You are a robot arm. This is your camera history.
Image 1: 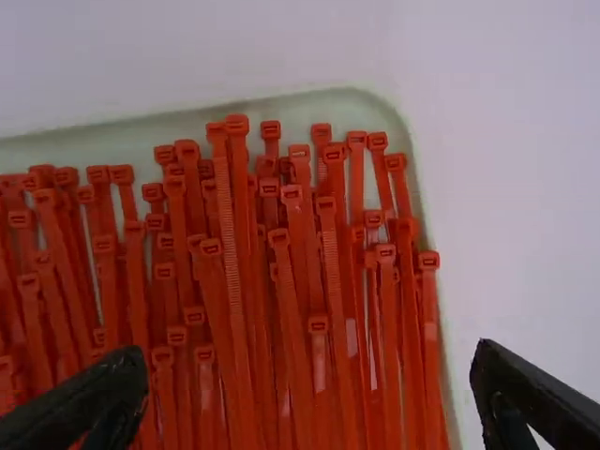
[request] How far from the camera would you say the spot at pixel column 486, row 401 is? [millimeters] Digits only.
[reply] 87
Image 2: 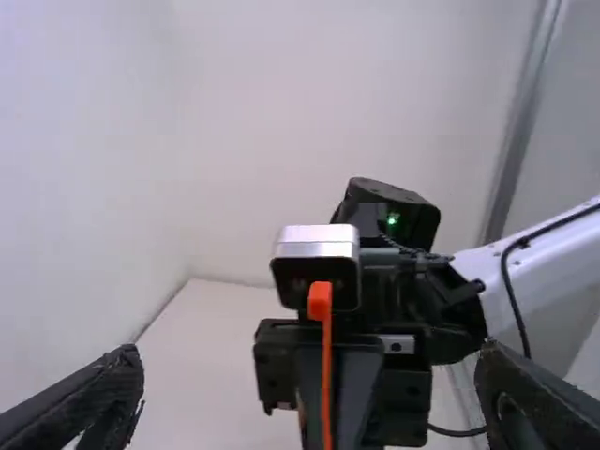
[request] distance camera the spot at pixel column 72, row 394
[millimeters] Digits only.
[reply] 67
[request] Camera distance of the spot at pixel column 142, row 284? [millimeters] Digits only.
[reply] 819
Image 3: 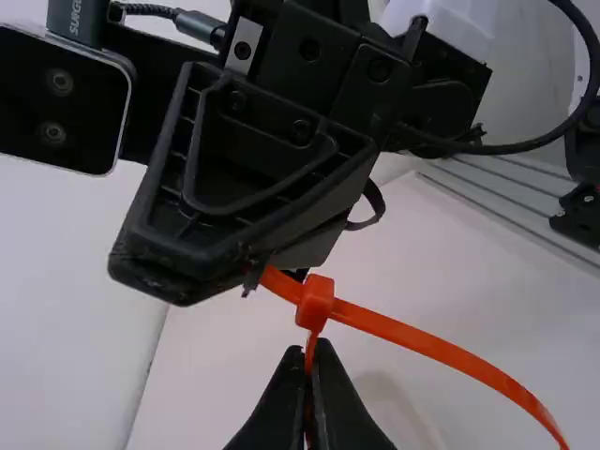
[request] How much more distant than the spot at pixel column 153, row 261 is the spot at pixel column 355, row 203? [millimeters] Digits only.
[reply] 63
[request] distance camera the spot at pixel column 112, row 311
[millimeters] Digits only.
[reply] 704
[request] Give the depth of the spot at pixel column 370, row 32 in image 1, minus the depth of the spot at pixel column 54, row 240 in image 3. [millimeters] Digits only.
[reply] -478
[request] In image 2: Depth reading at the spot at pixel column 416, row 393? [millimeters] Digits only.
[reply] 211
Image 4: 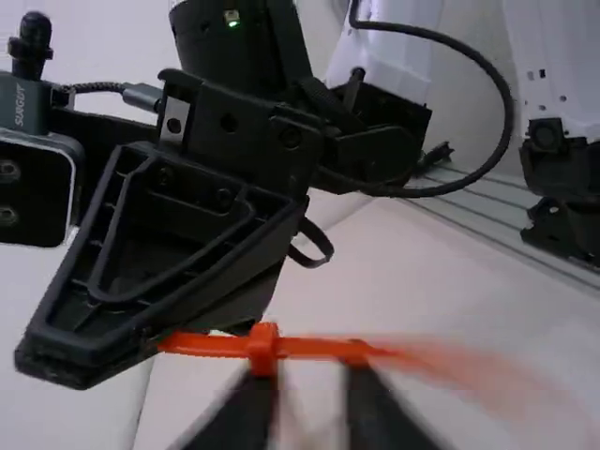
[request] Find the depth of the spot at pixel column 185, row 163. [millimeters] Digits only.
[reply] 124
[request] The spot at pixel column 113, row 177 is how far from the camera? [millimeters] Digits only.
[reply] 108
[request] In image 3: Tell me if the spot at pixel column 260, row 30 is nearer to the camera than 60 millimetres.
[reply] nope
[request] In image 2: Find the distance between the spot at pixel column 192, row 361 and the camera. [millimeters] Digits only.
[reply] 743
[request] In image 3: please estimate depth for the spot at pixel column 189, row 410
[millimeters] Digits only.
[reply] 546
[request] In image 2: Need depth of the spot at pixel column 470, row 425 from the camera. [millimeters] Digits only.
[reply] 632
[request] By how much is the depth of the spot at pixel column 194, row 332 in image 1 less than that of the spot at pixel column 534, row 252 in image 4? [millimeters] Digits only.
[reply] 311
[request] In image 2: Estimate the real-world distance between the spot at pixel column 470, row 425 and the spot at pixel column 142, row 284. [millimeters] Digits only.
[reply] 716
